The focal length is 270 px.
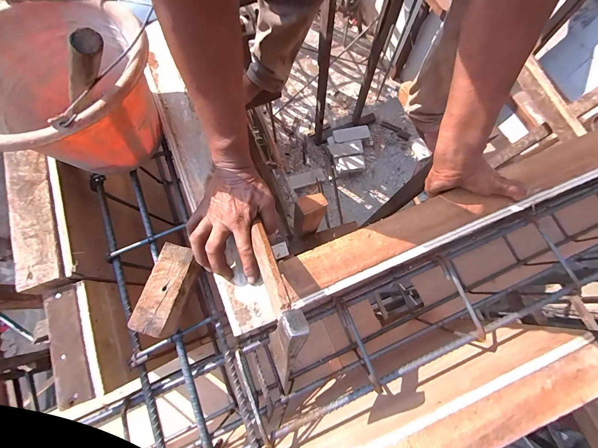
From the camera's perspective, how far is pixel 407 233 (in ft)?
1.332

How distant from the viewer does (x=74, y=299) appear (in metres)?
0.385

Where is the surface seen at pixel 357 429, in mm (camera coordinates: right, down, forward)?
(86, 300, 395)

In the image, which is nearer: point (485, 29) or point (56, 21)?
point (485, 29)

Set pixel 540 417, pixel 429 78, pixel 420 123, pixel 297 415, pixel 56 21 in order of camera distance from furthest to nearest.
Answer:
pixel 420 123
pixel 429 78
pixel 297 415
pixel 56 21
pixel 540 417

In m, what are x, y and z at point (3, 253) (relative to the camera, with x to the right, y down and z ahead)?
(-1.783, 0.177, 1.629)

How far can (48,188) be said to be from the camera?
0.415m

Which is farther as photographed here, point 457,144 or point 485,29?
point 457,144

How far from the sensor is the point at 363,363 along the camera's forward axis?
55.4 cm

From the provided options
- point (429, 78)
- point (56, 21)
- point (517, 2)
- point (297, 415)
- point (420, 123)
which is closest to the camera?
point (517, 2)

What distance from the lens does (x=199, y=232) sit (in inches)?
14.48

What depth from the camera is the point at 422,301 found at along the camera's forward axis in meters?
0.764

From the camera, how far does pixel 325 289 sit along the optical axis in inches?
15.40

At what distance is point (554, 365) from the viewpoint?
0.374 meters

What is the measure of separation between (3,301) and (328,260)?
63.5 centimetres

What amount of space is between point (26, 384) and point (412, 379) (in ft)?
7.609

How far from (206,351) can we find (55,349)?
0.403 metres

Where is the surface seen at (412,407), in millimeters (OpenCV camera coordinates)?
(163, 264, 389)

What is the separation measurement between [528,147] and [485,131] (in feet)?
3.485

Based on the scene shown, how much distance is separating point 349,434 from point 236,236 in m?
0.329

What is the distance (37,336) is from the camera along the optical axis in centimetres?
76.6

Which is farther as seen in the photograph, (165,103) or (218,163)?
(165,103)

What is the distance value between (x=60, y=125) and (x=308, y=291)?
354 millimetres
